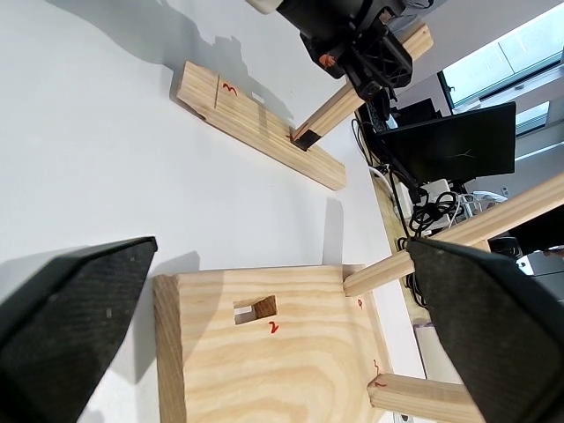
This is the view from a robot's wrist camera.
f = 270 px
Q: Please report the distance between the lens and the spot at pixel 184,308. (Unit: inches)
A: About 5.0 in.
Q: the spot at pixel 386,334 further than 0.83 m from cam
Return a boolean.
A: False
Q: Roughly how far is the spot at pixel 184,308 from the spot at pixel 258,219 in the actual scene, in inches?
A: Around 4.4 in.
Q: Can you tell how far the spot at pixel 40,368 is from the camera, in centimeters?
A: Roughly 4.8 cm.
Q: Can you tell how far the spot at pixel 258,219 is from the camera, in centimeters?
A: Roughly 22.4 cm.
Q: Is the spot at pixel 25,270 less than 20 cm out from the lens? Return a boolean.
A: True
